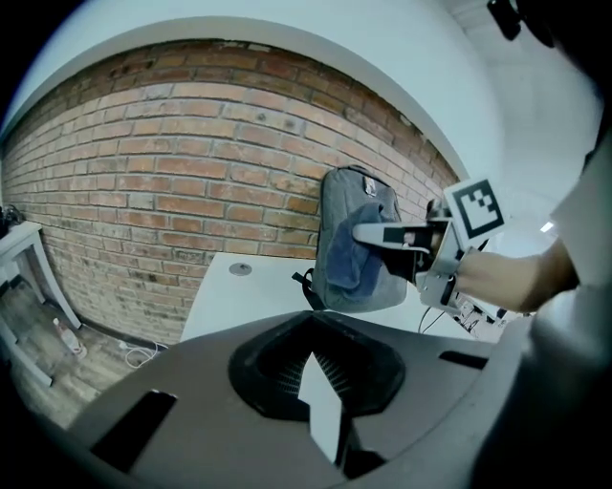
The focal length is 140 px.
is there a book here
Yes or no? no
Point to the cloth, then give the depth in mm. [361, 251], 202 millimeters
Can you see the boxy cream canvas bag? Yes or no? no
